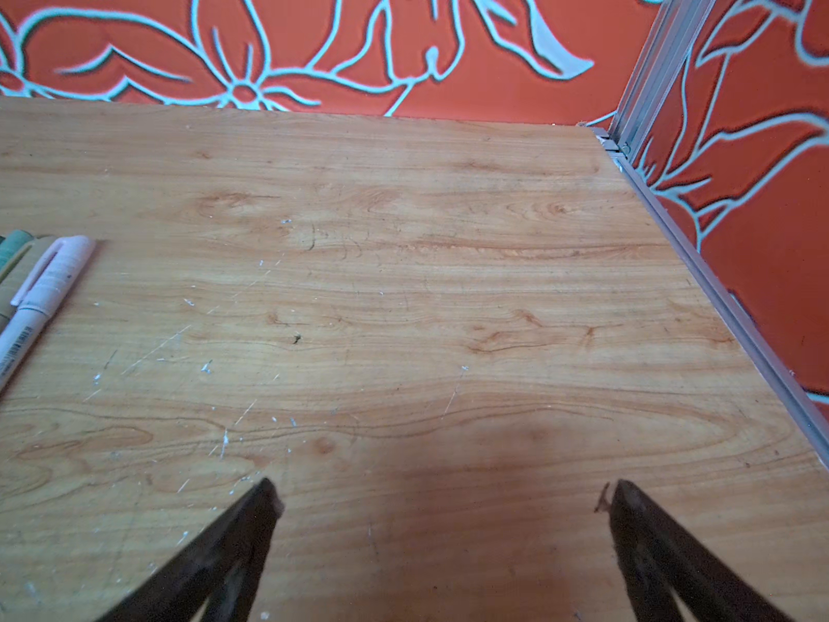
- my fingertips and the pink pen, less than 50 cm apart?
- yes
